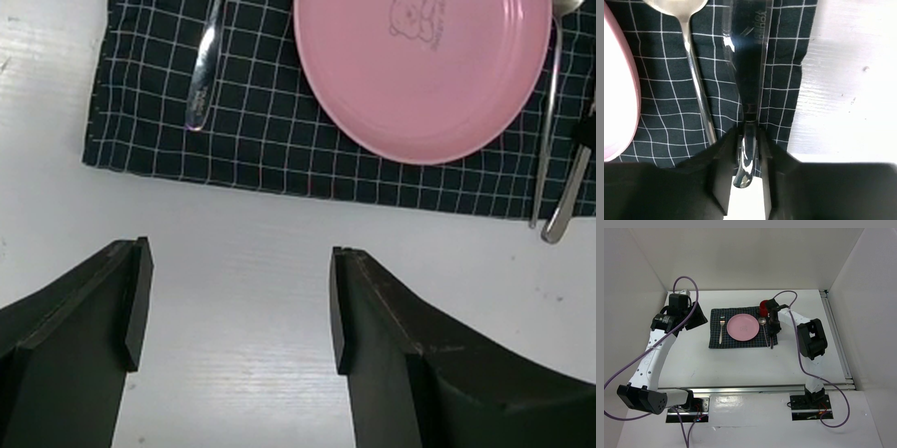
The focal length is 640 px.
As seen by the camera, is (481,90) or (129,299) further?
(481,90)

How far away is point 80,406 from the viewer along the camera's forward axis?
4.24 inches

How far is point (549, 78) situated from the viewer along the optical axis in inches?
18.87

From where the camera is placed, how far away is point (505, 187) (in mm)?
480

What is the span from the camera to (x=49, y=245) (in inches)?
14.65

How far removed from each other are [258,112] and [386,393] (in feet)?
1.041

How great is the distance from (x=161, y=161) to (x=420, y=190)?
0.599 ft

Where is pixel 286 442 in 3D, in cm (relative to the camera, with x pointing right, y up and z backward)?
(-0.9, -15.4, -46.1)

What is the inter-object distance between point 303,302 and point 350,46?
0.575 ft

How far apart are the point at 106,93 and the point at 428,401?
1.068 feet

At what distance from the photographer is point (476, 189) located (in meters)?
0.469

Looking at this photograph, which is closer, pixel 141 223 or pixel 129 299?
pixel 129 299

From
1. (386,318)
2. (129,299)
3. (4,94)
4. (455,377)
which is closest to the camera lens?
(455,377)

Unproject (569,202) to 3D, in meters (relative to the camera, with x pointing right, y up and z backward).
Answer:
(0.210, 0.018, -0.506)

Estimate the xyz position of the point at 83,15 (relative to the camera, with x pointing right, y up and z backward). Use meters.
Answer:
(-0.124, 0.120, -0.354)

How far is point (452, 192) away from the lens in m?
0.461

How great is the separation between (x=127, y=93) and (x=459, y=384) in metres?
0.327

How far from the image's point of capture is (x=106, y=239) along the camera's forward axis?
385mm

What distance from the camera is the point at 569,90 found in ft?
1.599

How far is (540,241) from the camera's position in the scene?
518 millimetres

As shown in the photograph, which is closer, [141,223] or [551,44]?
[141,223]

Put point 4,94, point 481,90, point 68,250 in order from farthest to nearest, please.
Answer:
point 481,90
point 68,250
point 4,94

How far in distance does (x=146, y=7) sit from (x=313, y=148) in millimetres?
135
